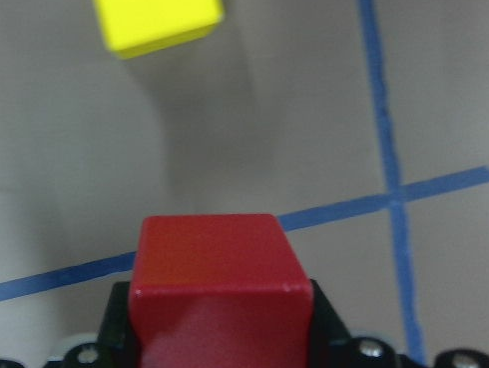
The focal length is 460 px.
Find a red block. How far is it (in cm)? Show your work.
Position in the image: (220, 305)
Edges: (131, 295), (311, 295)
Apparent size = 311 − 131 = 180 px
Actual size ≈ 5.0 cm
Distance from the camera = focal length × actual size ÷ apparent size = 460 × 5.0 ÷ 180 = 12.8 cm
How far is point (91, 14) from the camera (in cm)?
23.7
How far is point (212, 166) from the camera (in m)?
0.248
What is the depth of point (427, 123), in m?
0.253
